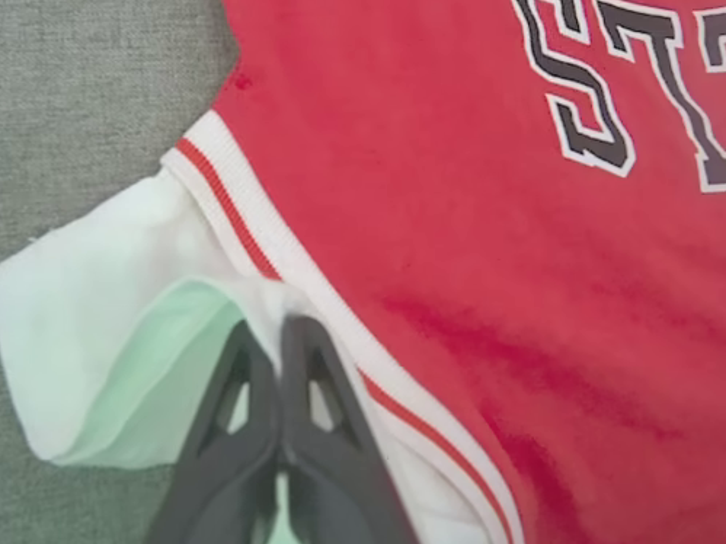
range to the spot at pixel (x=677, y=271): 8 inches
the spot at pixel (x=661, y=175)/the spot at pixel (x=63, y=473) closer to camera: the spot at pixel (x=63, y=473)
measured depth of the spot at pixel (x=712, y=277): 8 inches
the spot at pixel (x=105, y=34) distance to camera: 7 inches
